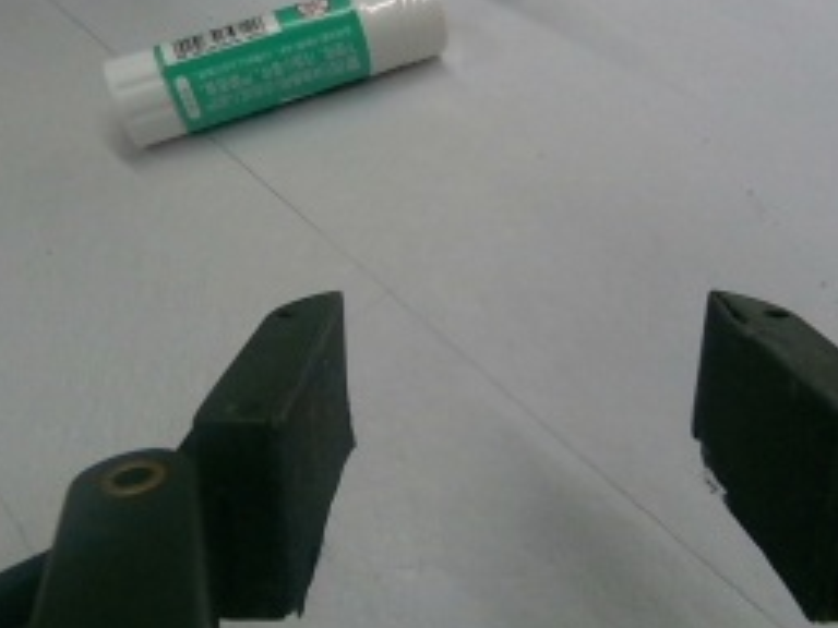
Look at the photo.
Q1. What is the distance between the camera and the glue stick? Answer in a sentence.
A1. From the viewpoint of this photo, the glue stick is 19.8 centimetres away.

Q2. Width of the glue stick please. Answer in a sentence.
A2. The span of the glue stick from edge to edge is 2.4 centimetres.

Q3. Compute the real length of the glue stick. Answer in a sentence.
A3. Measured end to end, the glue stick is approximately 9.5 centimetres.

